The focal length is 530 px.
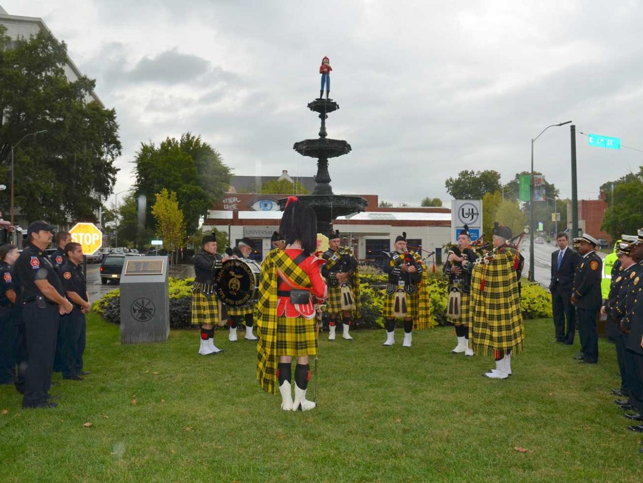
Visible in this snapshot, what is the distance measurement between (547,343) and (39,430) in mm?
8799

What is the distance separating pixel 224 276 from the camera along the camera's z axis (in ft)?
30.0

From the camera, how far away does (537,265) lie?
49.1 meters

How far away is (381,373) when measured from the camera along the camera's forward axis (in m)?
7.76

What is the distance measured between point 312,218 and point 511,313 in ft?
11.0

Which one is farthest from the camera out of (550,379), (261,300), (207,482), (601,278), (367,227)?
(367,227)

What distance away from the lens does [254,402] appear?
20.9 feet

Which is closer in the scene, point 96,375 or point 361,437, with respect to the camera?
point 361,437

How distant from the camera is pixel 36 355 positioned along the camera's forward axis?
620 cm

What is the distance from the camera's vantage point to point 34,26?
5907cm

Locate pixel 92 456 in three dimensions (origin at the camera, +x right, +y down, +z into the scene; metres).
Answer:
(-2.04, 1.92, 4.75)

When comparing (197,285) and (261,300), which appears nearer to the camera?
(261,300)

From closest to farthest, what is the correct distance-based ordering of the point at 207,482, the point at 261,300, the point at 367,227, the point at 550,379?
the point at 207,482 < the point at 261,300 < the point at 550,379 < the point at 367,227

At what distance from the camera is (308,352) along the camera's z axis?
6.01 metres

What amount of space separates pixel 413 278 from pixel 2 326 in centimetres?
658

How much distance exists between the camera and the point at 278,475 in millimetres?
4355

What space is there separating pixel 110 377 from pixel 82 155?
36813 millimetres

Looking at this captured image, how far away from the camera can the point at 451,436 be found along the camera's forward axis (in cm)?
518

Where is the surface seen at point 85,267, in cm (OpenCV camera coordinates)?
(-606, 66, 1366)

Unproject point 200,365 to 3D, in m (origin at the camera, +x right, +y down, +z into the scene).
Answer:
(-1.89, 1.95, 8.31)

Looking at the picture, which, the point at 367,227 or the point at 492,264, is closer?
the point at 492,264

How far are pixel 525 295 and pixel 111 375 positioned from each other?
34.2 feet

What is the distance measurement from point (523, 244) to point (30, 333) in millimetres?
79159
